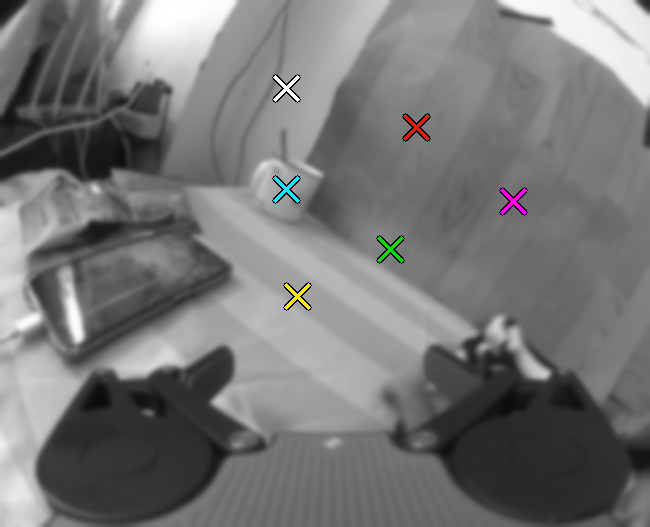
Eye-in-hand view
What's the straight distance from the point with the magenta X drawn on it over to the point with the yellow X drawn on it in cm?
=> 36.7
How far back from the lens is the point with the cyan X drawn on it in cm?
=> 39.5
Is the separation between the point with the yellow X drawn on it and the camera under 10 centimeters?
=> No
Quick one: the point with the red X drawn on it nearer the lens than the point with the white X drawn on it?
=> Yes
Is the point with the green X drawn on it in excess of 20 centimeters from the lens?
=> Yes
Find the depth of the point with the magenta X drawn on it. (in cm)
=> 39.8
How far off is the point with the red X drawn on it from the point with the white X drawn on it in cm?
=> 26.3
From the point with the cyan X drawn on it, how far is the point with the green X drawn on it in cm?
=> 19.5
